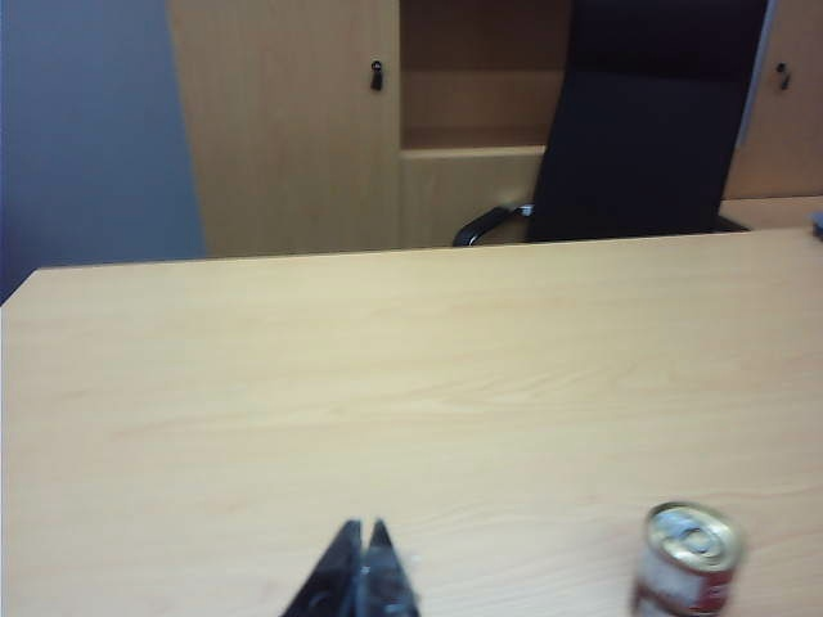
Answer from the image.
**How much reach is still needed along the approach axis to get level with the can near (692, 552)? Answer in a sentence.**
The forward offset of the can near (692, 552) from the gripper's fingertips along the tool axis is 0.172 m.

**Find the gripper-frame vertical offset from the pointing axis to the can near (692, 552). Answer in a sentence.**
The gripper's vertical error to the can near (692, 552), expressed in its own frame, is 0.215 m down.

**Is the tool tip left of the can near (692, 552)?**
Yes

